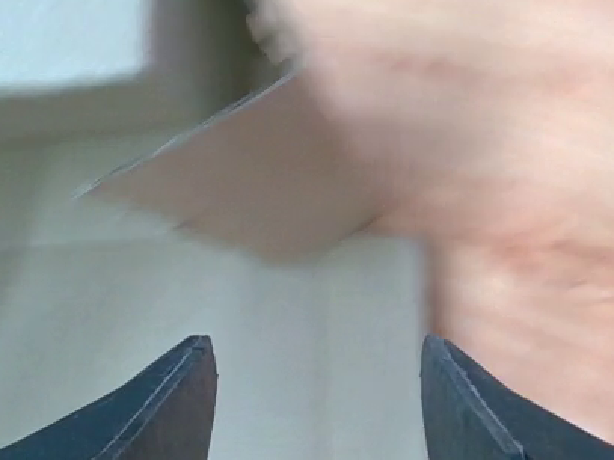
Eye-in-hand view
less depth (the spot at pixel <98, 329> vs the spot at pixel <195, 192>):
the spot at pixel <195, 192>
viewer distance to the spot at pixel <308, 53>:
34.2 centimetres
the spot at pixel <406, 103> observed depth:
32.6 centimetres
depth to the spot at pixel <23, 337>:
34.4 centimetres
